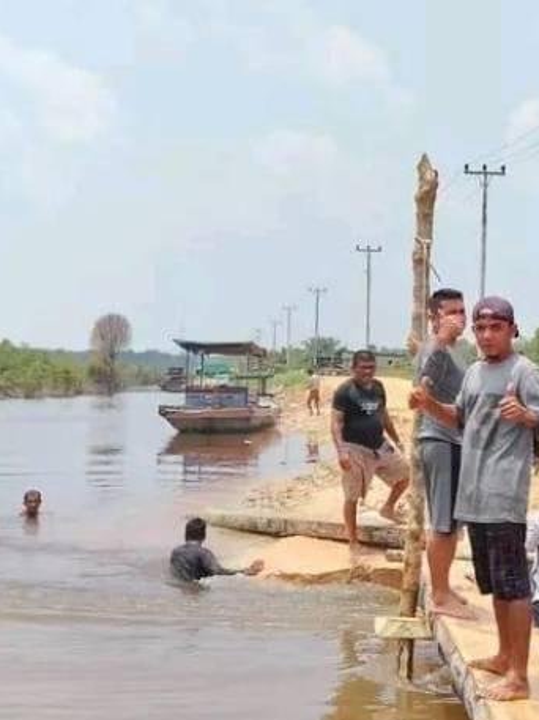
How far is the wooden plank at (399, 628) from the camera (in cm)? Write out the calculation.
Edges: (373, 627), (431, 629)
True size ≈ 31.3 cm
Size in pixels = √((431 − 373)² + (629 − 627)²) = 58 px
Focal length ≈ 1190 px
Depth = focal length × true size ÷ size in pixels = 1190 × 31.3 ÷ 58 = 642.2 cm
